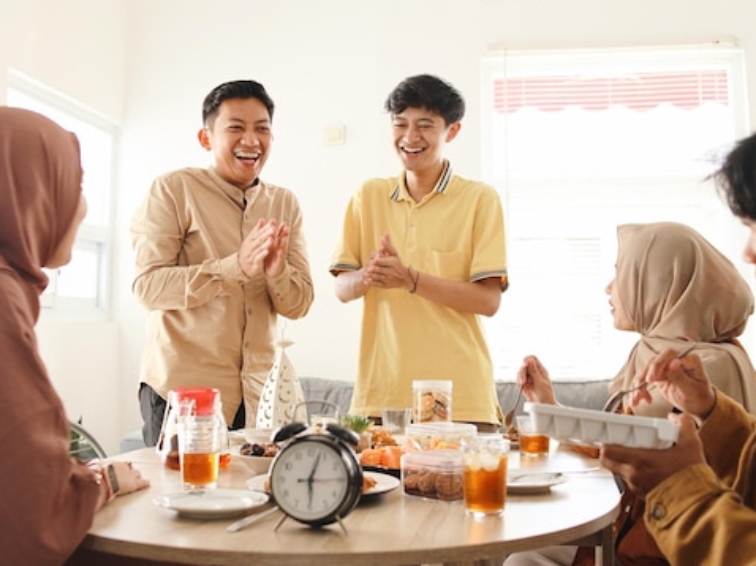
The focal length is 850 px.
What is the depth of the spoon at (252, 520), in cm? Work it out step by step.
Edges: (227, 531), (278, 508)
Real span across the view ~ 8.5 cm
Apparent span = sqrt((278 - 227)**2 + (531 - 508)**2) = 56 px
Distance = focal length * real span / apparent span = 850 * 8.5 / 56 = 129.0 cm
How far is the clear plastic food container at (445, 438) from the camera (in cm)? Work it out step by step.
Edges: (404, 436), (476, 433)
Real span across the view ~ 15.5 cm
Apparent span = sqrt((476 - 404)**2 + (436 - 433)**2) = 72 px
Distance = focal length * real span / apparent span = 850 * 15.5 / 72 = 183.0 cm
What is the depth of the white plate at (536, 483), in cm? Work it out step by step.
Edges: (506, 483), (565, 480)
Real span across the view ~ 10.5 cm
Apparent span = sqrt((565 - 506)**2 + (483 - 480)**2) = 59 px
Distance = focal length * real span / apparent span = 850 * 10.5 / 59 = 151.3 cm
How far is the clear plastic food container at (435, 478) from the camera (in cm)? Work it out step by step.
Edges: (400, 474), (462, 474)
Real span across the view ~ 10.7 cm
Apparent span = 462 - 400 = 62 px
Distance = focal length * real span / apparent span = 850 * 10.7 / 62 = 146.7 cm
